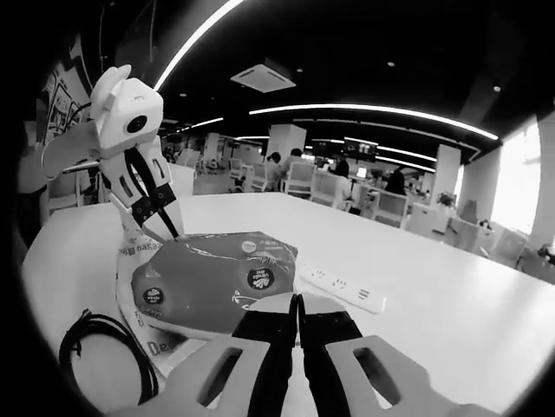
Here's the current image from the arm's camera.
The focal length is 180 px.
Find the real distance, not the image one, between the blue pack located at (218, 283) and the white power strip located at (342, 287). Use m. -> 0.22
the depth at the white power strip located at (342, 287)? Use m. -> 0.28
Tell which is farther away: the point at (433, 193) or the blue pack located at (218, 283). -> point at (433, 193)
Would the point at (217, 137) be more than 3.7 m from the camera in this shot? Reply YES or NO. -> YES
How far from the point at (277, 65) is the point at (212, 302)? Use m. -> 3.72
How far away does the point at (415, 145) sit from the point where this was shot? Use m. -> 4.29
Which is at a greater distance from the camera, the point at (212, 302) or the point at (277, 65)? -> point at (277, 65)
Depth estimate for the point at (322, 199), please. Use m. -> 2.88
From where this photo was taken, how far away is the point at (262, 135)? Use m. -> 5.12
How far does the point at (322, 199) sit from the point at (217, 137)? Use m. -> 3.82
